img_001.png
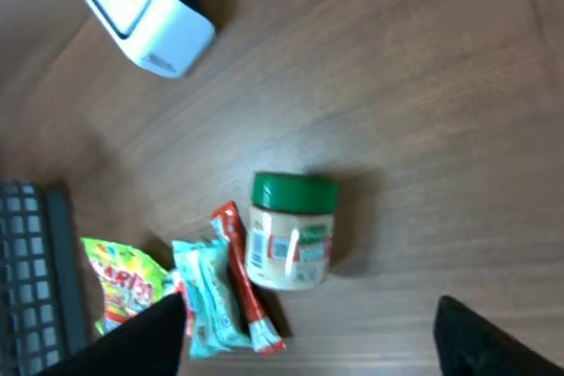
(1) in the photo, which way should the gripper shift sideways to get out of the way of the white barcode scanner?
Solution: right
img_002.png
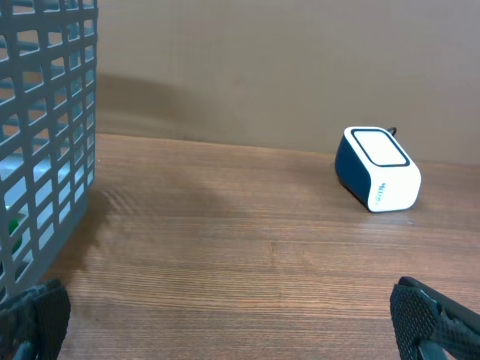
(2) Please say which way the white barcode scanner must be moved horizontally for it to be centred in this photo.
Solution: left
